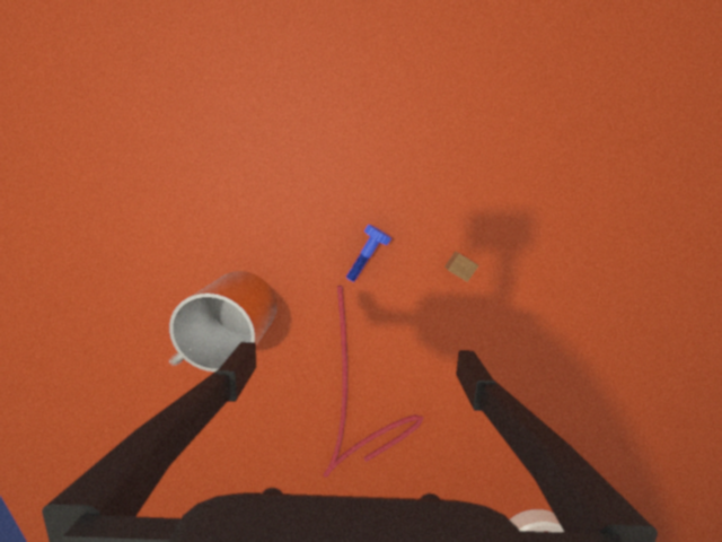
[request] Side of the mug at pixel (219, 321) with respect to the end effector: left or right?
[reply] left
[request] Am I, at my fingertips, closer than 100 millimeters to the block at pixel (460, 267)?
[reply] no
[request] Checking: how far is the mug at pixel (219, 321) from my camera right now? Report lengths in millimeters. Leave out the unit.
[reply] 383
